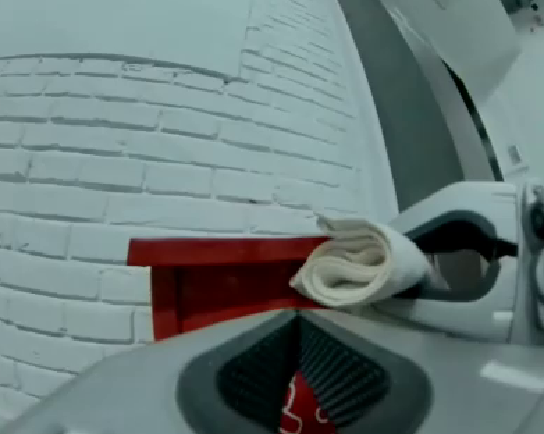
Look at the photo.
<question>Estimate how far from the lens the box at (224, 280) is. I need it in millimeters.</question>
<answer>Approximately 147 mm.</answer>
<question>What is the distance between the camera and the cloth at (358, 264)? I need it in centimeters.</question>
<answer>Approximately 12.1 cm.</answer>
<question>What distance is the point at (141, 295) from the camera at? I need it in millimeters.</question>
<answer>Approximately 310 mm.</answer>
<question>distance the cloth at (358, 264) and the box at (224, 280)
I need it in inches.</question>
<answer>Approximately 3.6 in.</answer>
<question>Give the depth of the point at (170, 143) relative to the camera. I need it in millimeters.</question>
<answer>Approximately 376 mm.</answer>
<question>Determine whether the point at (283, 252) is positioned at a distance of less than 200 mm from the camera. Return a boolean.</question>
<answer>True</answer>
